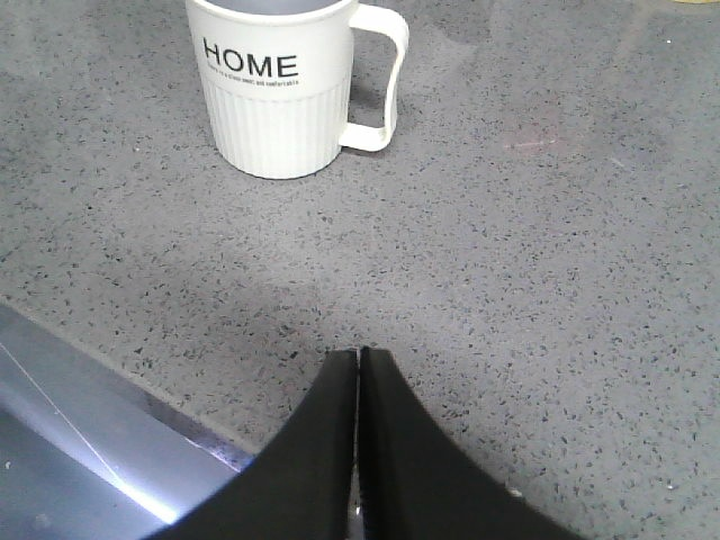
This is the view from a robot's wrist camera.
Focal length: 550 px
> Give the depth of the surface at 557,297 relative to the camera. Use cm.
27.2 cm.
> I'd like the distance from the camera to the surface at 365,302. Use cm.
26.4 cm.
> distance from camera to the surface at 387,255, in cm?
28.3 cm.
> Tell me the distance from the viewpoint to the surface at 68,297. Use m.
0.259 m.
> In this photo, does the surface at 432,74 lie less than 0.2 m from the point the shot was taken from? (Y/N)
N.
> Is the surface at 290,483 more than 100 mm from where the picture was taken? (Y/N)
N.
